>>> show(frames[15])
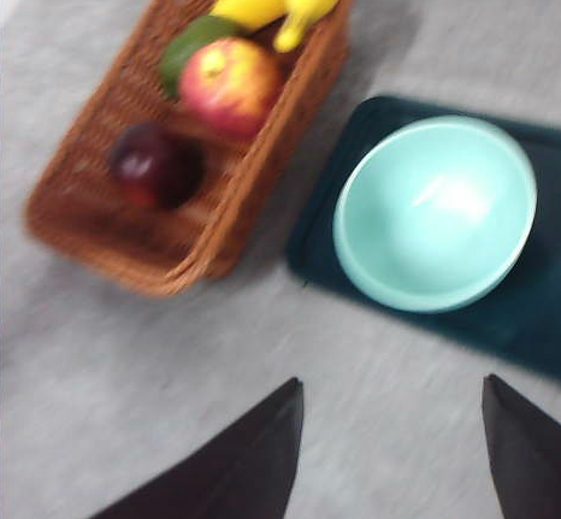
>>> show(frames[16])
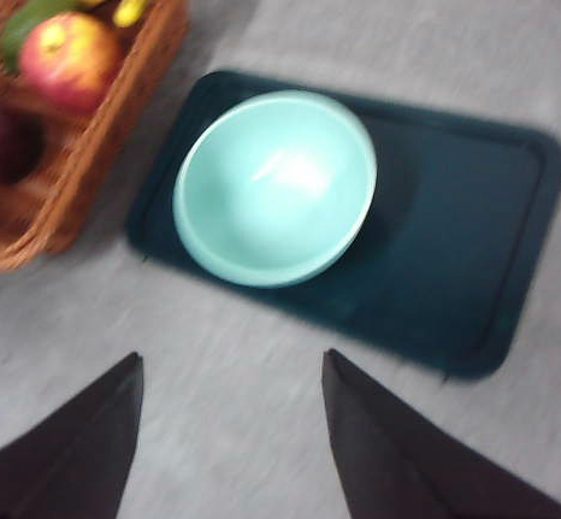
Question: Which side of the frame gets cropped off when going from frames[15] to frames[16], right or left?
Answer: left

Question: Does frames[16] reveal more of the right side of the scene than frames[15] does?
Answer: yes

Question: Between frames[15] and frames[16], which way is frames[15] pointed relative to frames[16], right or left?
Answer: left

